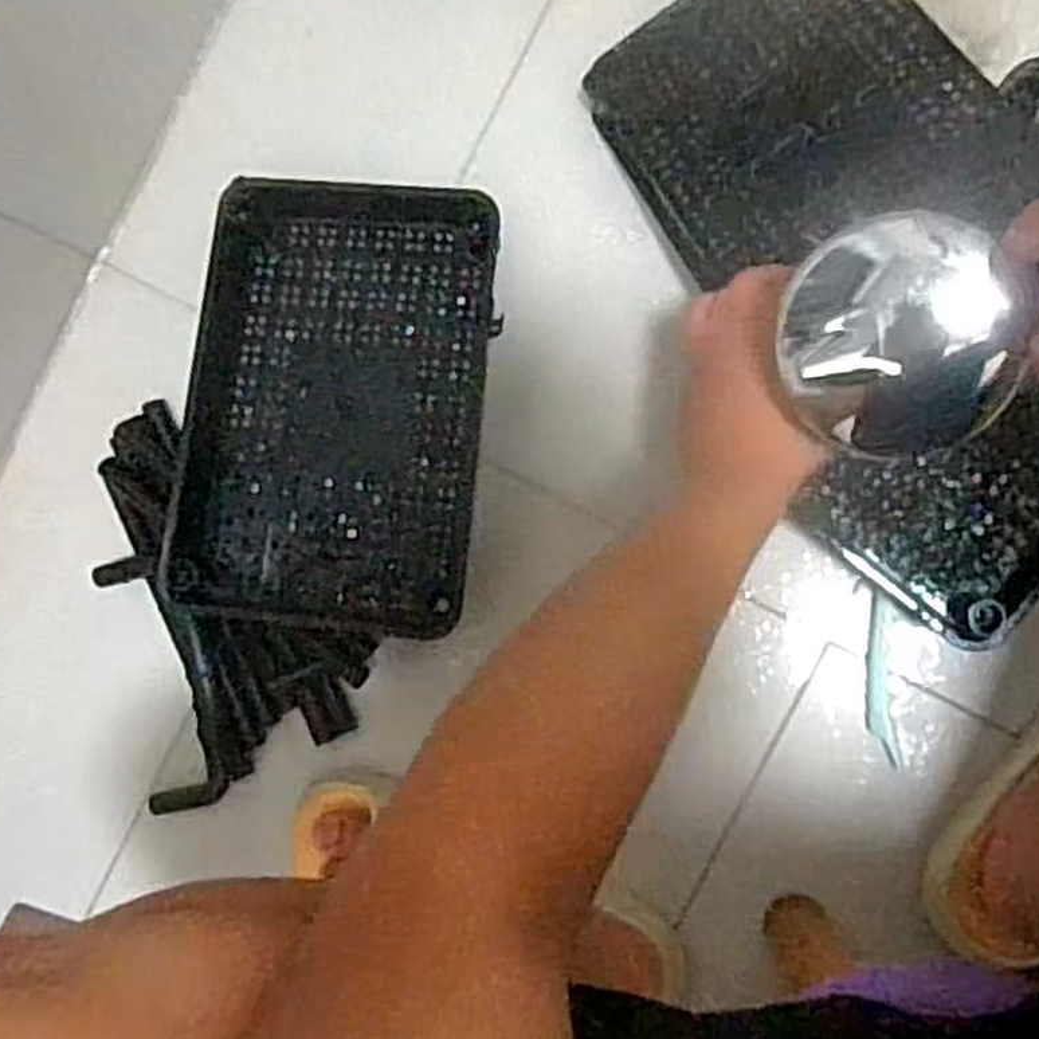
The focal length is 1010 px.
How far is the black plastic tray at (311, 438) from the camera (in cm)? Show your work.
Endpoints: (364, 183), (305, 625)
Physical size ≈ 32.8 cm
Apparent size = √((364 − 305)² + (625 − 183)²) = 446 px
Distance = focal length × physical size / apparent size = 1010 × 32.8 / 446 = 74.3 cm
